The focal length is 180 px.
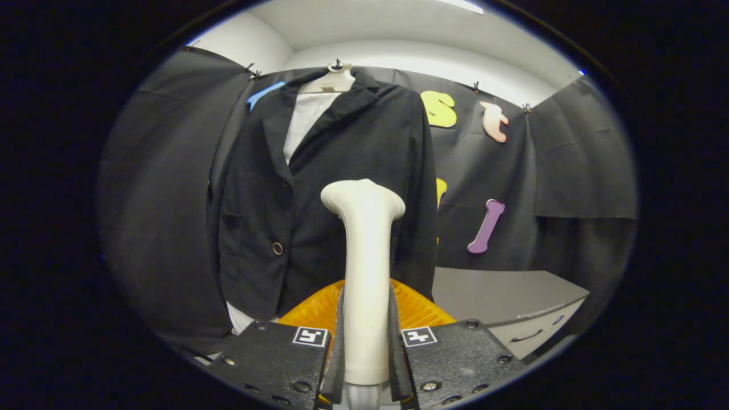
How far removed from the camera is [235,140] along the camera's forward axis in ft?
1.024

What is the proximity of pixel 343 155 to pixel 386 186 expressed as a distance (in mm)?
90

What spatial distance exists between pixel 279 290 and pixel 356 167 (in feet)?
0.878

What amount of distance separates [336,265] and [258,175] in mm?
224

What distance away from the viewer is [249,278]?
25.4 centimetres

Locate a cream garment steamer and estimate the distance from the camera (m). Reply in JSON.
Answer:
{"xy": [364, 268], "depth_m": 0.121}

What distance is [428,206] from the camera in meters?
0.304

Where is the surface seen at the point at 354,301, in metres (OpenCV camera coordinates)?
(-0.010, 0.069, 0.103)

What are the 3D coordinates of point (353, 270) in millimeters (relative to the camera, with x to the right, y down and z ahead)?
(-12, 51, 123)

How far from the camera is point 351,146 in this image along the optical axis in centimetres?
28.5

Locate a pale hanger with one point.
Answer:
(328,82)

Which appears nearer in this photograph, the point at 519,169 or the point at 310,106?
the point at 310,106

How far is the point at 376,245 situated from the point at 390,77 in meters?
1.037

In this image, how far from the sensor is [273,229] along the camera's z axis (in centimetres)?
27.0

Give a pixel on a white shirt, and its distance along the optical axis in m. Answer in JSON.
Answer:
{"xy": [302, 123], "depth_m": 0.300}

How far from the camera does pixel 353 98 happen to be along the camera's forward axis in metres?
0.282

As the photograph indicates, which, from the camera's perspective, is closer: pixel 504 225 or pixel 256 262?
pixel 256 262

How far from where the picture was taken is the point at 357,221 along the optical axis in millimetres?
145

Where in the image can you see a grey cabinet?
(507, 299)

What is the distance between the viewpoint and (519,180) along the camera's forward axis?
684mm

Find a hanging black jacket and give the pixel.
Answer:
(319, 188)

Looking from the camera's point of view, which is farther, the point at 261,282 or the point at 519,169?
the point at 519,169
